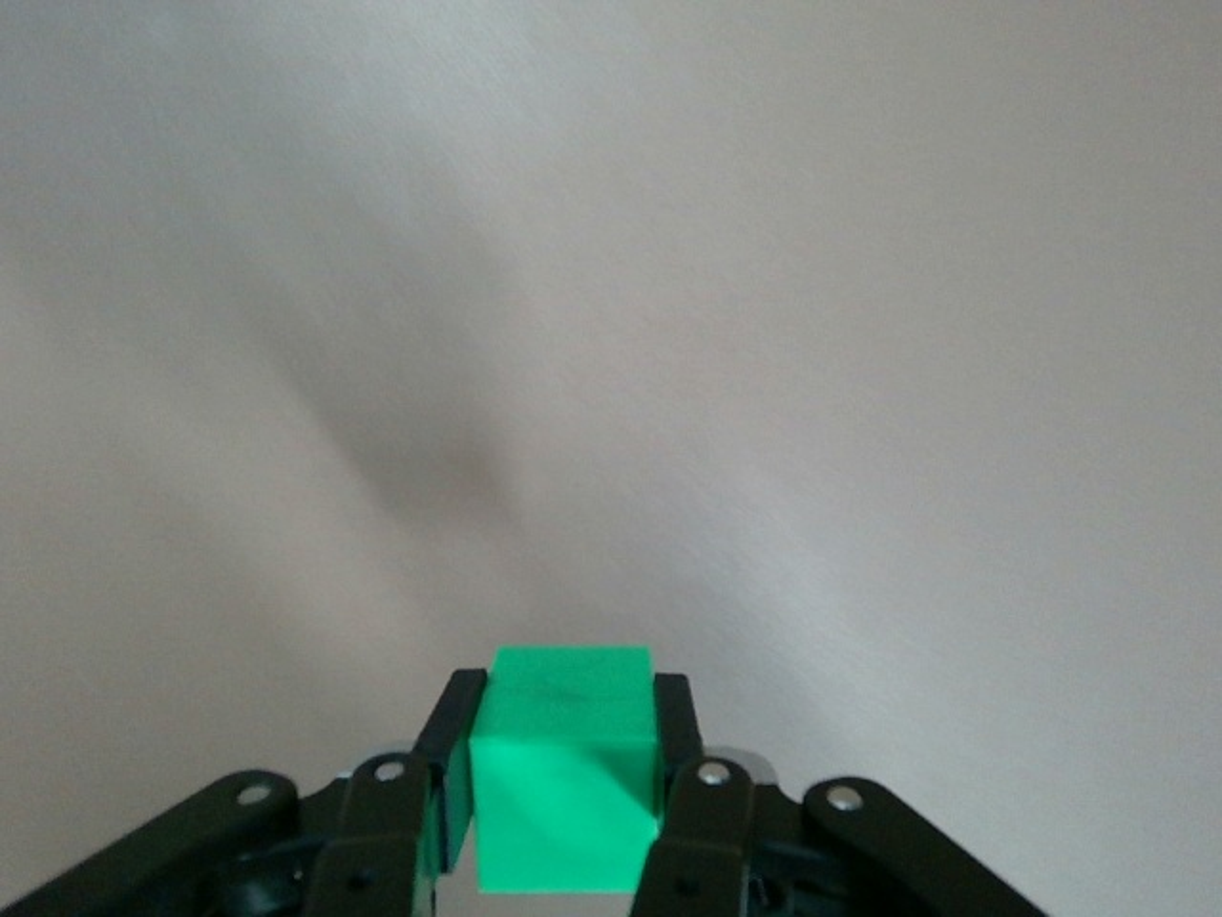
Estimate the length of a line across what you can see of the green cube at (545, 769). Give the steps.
True span ≈ 3.3 cm
Edge pixels: (470, 769), (661, 769)
Span in pixels = 661 - 470 = 191 px
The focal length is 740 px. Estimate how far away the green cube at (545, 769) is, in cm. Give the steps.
Distance from the camera = focal length * true span / span in pixels = 740 * 3.3 / 191 = 12.8 cm
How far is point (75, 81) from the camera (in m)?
0.20
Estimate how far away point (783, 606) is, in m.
0.26
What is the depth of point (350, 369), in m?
0.23
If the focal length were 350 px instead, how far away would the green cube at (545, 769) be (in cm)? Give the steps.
Distance from the camera = focal length * true span / span in pixels = 350 * 3.3 / 191 = 6.0 cm
